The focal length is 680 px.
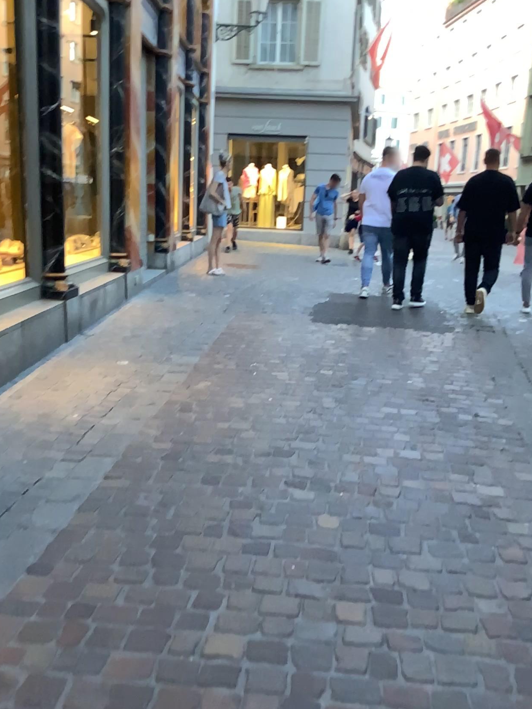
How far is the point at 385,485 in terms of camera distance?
9.81ft

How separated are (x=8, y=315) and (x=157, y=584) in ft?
10.1

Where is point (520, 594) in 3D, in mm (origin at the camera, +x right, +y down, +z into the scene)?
(821, 777, 2196)

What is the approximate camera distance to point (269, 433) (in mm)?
3582

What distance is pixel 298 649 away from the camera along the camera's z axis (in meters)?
1.88

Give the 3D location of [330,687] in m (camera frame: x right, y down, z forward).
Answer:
(0.17, 0.86, 1.74)

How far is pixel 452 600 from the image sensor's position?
214cm

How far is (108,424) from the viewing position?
12.1 feet

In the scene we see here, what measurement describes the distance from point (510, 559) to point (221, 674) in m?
1.19

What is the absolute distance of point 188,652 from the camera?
1848mm

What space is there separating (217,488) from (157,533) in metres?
0.45

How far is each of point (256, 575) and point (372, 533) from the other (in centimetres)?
53

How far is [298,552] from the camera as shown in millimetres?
2394

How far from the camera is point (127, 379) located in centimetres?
455

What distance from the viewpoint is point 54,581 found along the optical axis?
7.19 feet

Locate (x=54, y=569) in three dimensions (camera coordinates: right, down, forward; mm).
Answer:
(-706, 715, 2269)
